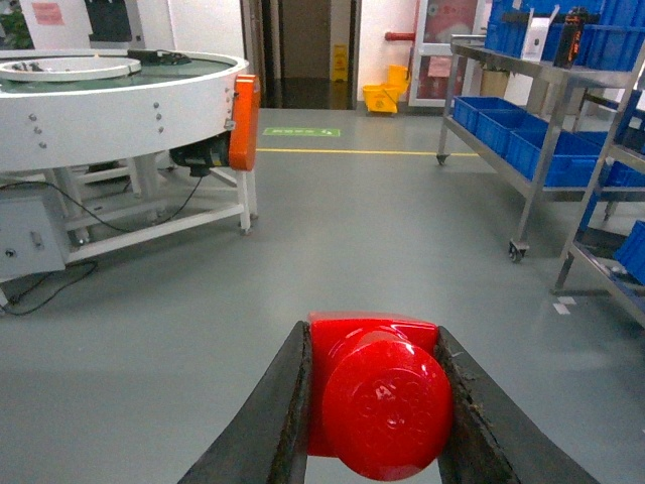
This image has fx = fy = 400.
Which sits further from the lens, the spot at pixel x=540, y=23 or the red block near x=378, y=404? The spot at pixel x=540, y=23 is further away.
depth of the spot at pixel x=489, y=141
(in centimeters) 240.7 centimeters from the camera.
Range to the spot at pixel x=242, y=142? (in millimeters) About 1848 millimeters from the camera.
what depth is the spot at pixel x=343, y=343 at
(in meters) Maybe 0.086 meters.
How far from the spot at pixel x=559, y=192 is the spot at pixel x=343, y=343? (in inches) Just about 82.5 inches.
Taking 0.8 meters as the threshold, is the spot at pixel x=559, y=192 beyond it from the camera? Yep
